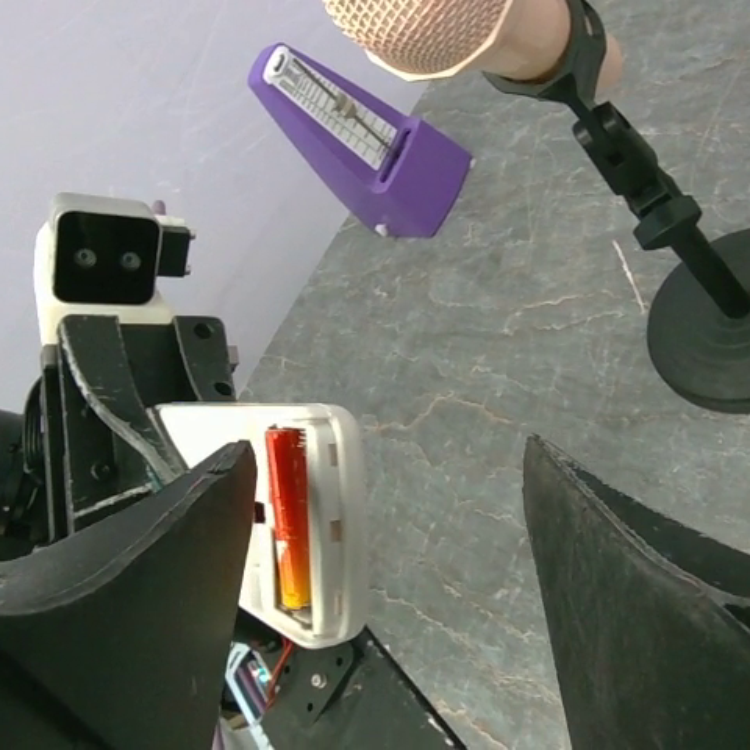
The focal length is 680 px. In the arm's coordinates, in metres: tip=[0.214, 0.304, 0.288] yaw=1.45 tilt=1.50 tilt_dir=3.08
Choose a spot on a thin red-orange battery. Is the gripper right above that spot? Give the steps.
Thin red-orange battery: at (288, 480)
Going straight down, the gripper lands at: (387, 454)
Error right in the image ≈ -0.021 m
Error up in the image ≈ -0.003 m
Image right, in the arm's axes = (cos(yaw), sin(yaw)) = (cos(1.45), sin(1.45)) = (0.121, 0.993)
Image up, in the arm's axes = (-sin(yaw), cos(yaw)) = (-0.993, 0.121)
Move = error right × image right + error up × image up = -0.021 × (0.121, 0.993) + (-0.003) × (-0.993, 0.121) = (0.000, -0.021) m
New position = tip + move = (0.214, 0.304) + (0.000, -0.021) = (0.214, 0.283) m
Length of the move = √(0.000² + (-0.021)²) = 0.021 m
Lined up (within 0.02 m)? 0.021 ≥ 0.02, so no
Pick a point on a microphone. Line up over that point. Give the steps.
Microphone: at (427, 39)
Going straight down, the gripper lands at: (387, 454)
Error right in the image ≈ 0.036 m
Error up in the image ≈ 0.090 m
Image right, in the arm's axes = (cos(yaw), sin(yaw)) = (cos(1.45), sin(1.45)) = (0.121, 0.993)
Image up, in the arm's axes = (-sin(yaw), cos(yaw)) = (-0.993, 0.121)
Move = error right × image right + error up × image up = 0.036 × (0.121, 0.993) + 0.090 × (-0.993, 0.121) = (-0.085, 0.047) m
New position = tip + move = (0.214, 0.304) + (-0.085, 0.047) = (0.129, 0.351) m
Length of the move = √((-0.085)² + 0.047²) = 0.097 m
Lined up to begin with (within 0.02 m)? 0.097 ≥ 0.02, so no
